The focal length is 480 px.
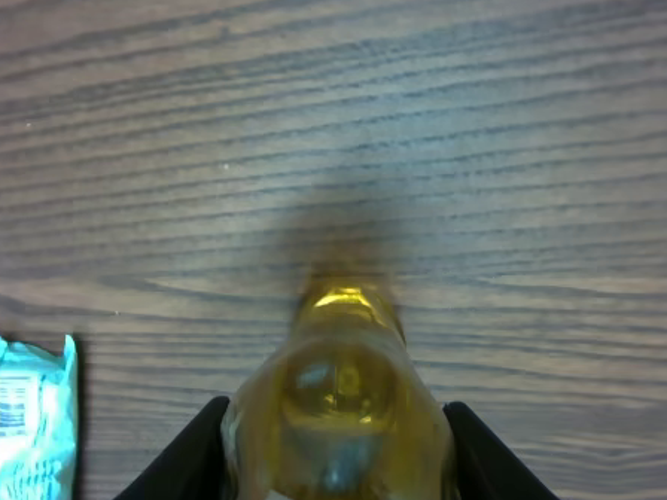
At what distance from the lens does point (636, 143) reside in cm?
18.9

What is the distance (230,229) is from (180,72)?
6.7 cm

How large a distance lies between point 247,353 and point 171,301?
38mm

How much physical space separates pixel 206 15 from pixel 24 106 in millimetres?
84

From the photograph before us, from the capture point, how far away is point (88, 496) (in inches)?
8.22

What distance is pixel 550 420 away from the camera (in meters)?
0.20

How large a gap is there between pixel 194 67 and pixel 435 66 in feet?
0.32

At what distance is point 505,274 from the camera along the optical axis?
19.5 cm

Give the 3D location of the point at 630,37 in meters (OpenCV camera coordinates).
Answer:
(0.120, -0.086, 0.188)

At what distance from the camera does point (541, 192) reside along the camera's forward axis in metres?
0.19

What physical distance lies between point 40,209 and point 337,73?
0.14 m

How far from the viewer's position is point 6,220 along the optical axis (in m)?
0.20

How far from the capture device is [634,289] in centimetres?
19.2

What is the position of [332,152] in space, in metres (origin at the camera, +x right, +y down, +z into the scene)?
(0.000, -0.040, 0.196)

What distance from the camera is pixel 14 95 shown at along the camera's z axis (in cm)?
20.2

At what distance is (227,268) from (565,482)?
0.550ft

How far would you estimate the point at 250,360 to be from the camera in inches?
7.96

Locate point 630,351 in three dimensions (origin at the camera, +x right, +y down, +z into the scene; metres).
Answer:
(0.123, 0.042, 0.193)
